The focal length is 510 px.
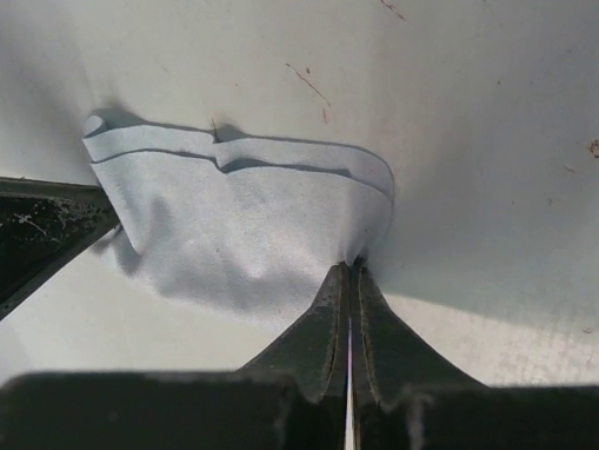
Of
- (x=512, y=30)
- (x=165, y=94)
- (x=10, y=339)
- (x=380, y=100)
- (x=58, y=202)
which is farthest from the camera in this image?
(x=10, y=339)

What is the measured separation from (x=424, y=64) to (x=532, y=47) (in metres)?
0.023

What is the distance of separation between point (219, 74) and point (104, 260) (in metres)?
0.119

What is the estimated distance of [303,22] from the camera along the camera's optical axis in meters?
0.123

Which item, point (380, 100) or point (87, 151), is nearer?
point (380, 100)

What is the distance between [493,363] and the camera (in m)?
0.138

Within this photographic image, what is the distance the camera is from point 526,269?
4.69 inches

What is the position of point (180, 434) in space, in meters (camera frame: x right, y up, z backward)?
(-0.007, -0.013, -0.032)

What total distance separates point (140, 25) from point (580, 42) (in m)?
0.120

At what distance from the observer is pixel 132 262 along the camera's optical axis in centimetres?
21.3

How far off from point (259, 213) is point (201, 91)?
40mm

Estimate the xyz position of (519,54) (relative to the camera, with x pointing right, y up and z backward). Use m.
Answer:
(0.045, 0.035, -0.098)

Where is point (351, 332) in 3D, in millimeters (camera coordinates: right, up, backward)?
(10, -20, -95)

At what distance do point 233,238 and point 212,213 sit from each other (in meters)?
0.011

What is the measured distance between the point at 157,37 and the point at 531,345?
136 mm

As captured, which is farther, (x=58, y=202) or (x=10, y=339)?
(x=10, y=339)

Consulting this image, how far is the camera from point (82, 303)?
26.0 cm

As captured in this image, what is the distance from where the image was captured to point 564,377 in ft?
0.417

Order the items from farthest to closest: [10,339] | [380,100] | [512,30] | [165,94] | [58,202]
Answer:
[10,339]
[58,202]
[165,94]
[380,100]
[512,30]

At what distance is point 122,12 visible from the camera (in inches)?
6.08

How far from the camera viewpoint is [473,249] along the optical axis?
12.5 centimetres

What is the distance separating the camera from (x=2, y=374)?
39.0cm
